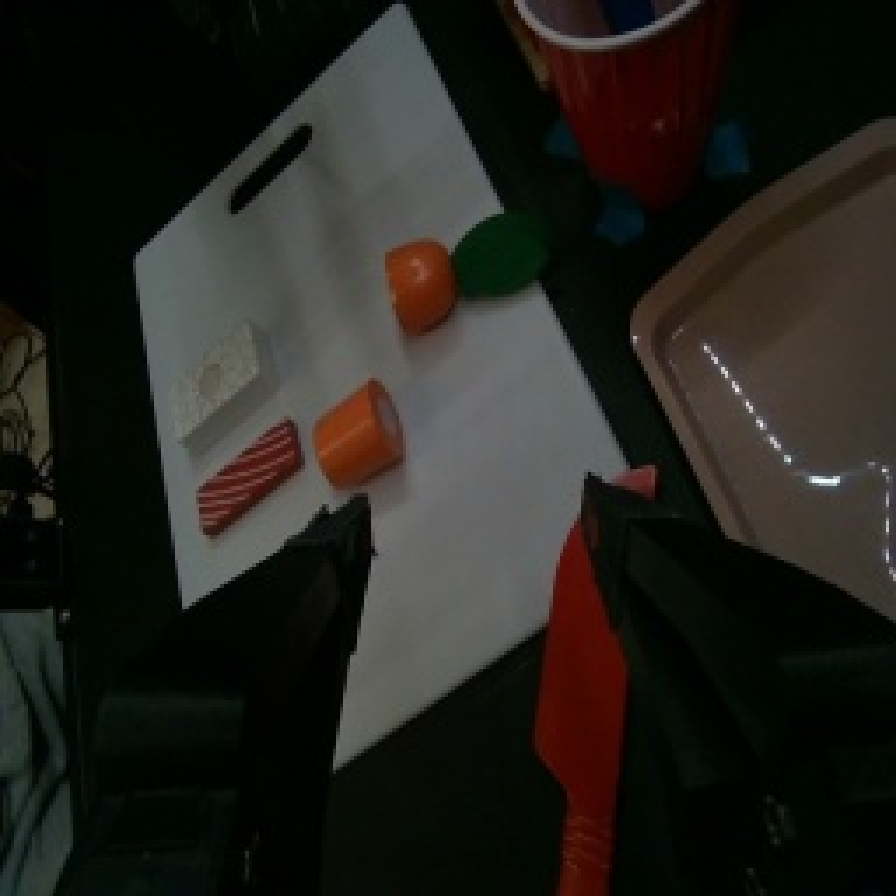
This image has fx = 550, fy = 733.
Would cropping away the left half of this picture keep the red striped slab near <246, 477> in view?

no

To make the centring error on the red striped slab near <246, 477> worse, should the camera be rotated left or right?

right

